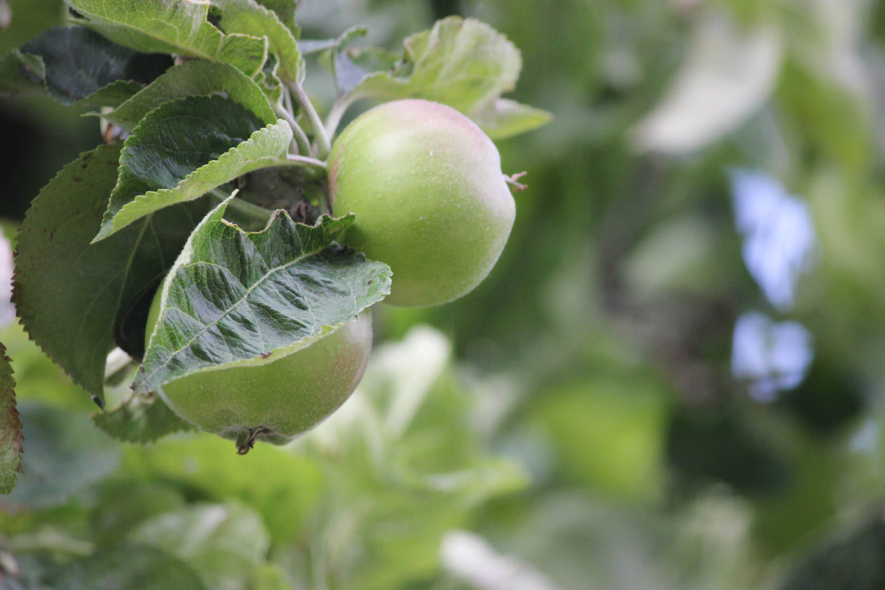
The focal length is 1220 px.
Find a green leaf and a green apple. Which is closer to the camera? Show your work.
Green leaf: at (84, 271), depth ≈ 34.7 cm
Green apple: at (273, 387), depth ≈ 31.2 cm
Compare the depths: 31.2 < 34.7
Closer to the camera: green apple
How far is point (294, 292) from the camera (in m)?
0.31
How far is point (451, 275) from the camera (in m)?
0.33
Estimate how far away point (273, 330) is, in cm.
29.9
